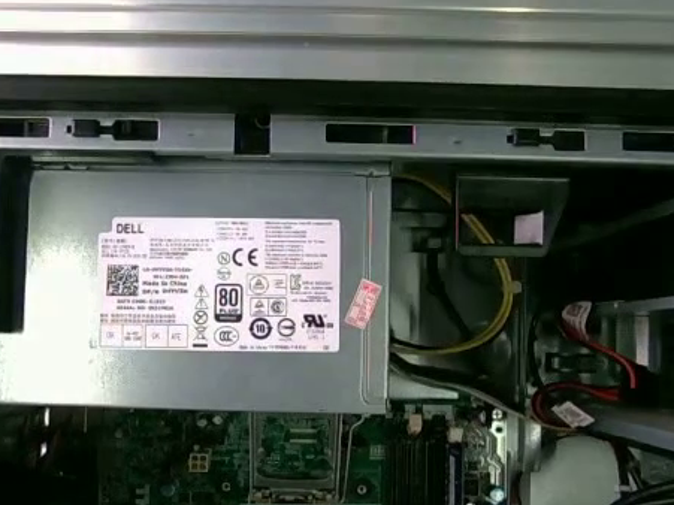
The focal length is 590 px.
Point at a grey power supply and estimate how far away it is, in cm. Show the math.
Position in the image: (175, 295)
Endpoints: (25, 284), (387, 288)
Apparent size = √((387 − 25)² + (288 − 284)²) = 362 px
True size ≈ 11.6 cm
Distance = focal length × true size / apparent size = 590 × 11.6 / 362 = 18.9 cm
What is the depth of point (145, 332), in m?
0.189
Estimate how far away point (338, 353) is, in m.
0.188
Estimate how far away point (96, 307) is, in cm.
18.9
